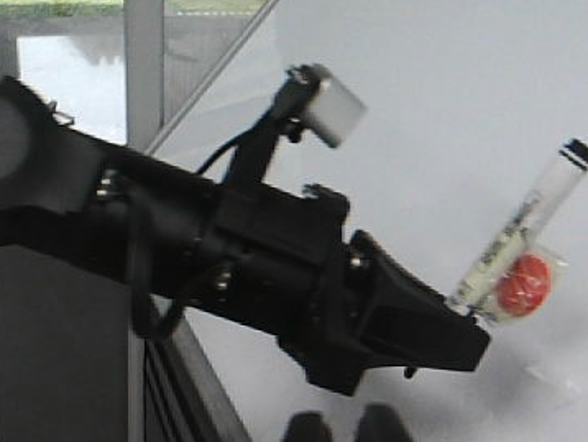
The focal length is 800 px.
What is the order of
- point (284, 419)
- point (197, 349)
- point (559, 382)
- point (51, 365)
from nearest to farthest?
point (559, 382)
point (284, 419)
point (197, 349)
point (51, 365)

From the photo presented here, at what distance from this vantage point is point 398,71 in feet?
2.019

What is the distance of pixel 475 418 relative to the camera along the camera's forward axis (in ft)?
1.413

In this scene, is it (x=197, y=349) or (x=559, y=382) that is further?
(x=197, y=349)

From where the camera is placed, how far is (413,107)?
0.585 meters

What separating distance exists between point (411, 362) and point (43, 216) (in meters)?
0.161

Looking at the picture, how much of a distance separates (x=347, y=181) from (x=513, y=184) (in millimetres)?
148

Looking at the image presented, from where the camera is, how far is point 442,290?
1.604ft

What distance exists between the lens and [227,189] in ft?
1.071

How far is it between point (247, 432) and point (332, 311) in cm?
26.8

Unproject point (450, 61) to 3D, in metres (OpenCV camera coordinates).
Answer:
(0.113, -0.115, 0.578)

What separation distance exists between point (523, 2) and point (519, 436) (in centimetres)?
30.2

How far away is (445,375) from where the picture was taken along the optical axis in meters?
0.457

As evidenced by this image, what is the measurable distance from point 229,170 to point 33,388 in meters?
0.858

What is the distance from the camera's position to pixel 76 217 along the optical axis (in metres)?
0.313

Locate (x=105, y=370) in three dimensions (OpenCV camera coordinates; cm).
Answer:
(-26.0, 20.8, 113.5)

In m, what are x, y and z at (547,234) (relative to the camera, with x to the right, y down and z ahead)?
(0.146, 0.007, 0.453)

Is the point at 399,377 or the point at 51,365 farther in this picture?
the point at 51,365

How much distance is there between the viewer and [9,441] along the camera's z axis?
111.7 centimetres

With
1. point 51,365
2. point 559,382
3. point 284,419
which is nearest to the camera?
point 559,382

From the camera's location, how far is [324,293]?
321 millimetres

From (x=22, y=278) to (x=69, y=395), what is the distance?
7.88 inches

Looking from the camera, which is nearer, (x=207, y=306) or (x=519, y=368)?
(x=207, y=306)
